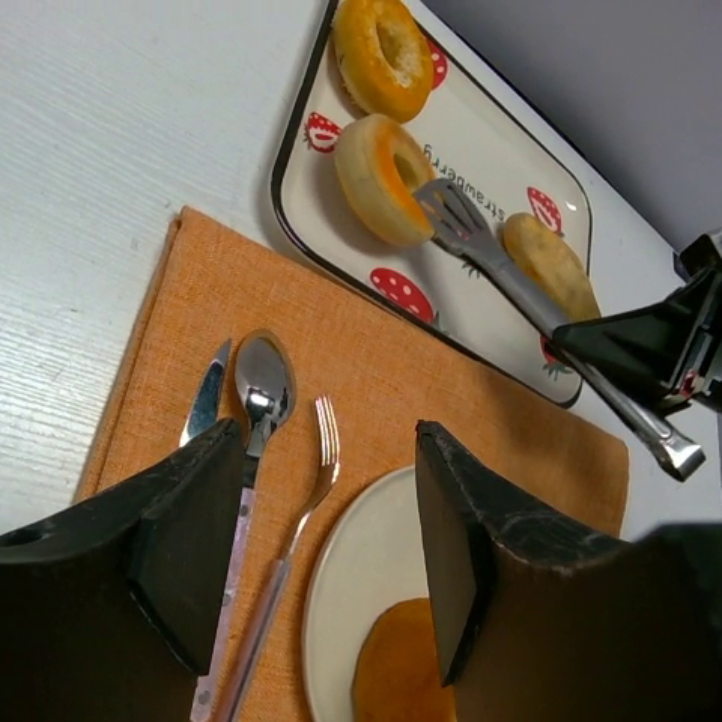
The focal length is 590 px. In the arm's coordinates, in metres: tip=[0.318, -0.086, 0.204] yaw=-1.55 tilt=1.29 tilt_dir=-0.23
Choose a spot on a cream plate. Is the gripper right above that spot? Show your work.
Cream plate: pixel (369, 570)
Where the gripper would land: (91, 489)
Gap right in the picture ≈ 0.169 m
Gap up in the picture ≈ -0.039 m
Picture right, in the arm's axes = (cos(yaw), sin(yaw)) = (cos(-1.55), sin(-1.55)) = (0.021, -1.000)
Picture up, in the arm's axes = (-sin(yaw), cos(yaw)) = (1.000, 0.021)
Move = gap right × picture right + gap up × picture up = 0.169 × (0.021, -1.000) + (-0.039) × (1.000, 0.021) = (-0.035, -0.170) m
New position = tip + move = (0.318, -0.086) + (-0.035, -0.170) = (0.283, -0.256) m
Distance to move = √((-0.035)² + (-0.170)²) = 0.174 m
Lined up (within 0.02 m)? 0.174 ≥ 0.02, so no
